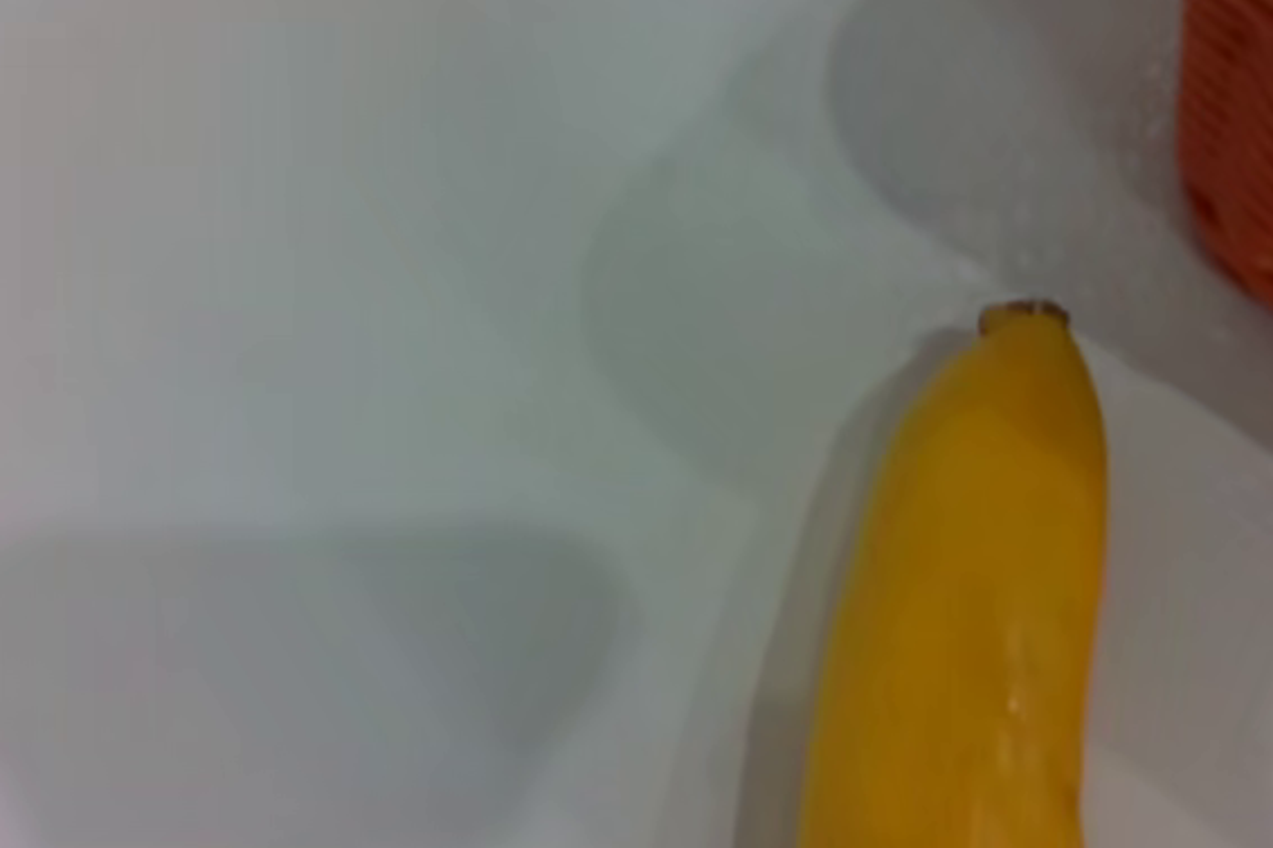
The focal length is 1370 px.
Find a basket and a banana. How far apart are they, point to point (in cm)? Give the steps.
Basket: at (1271, 82), depth ≈ 19.1 cm
Banana: at (956, 646), depth ≈ 18.8 cm
Gap in the image plane ≈ 8.9 cm
Depth gap = 19.1 - 18.8 = 0.3 cm
Total distance = √(gap in the image plane² + depth gap²) = √(8.9² + 0.3²) = 8.9 cm
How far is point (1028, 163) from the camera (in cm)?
26.1
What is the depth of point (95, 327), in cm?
24.1
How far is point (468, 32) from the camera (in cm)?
26.8
